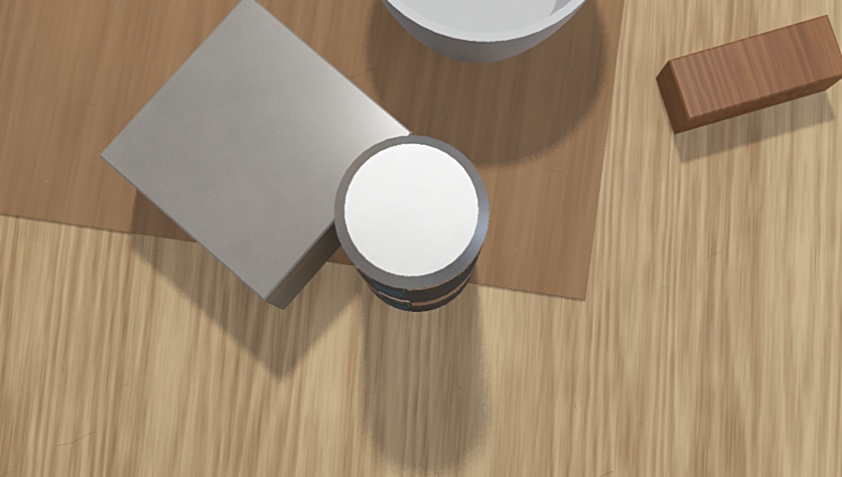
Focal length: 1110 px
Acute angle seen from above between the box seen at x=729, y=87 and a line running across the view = 16 deg
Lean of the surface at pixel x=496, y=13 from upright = 90 deg
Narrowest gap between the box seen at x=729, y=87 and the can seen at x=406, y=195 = 10.5 centimeters
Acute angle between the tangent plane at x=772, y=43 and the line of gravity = 90 deg
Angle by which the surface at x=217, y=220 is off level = 0 deg
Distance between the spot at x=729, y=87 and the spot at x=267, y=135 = 20.2 centimeters
